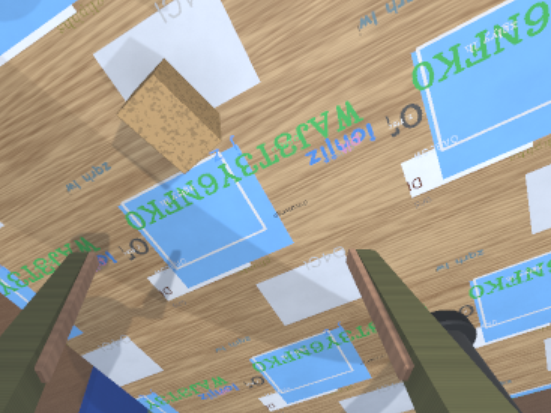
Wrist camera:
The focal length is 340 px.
What's the depth to the box at (173, 117) (metres)?
=> 0.236
From where this photo was taken, how far away is point (436, 128) (metres)?
=> 0.358
How far off is point (228, 388) from whoever took this picture (metres)?
=> 0.558
So which is further, point (56, 158) or point (216, 338)?
=> point (216, 338)
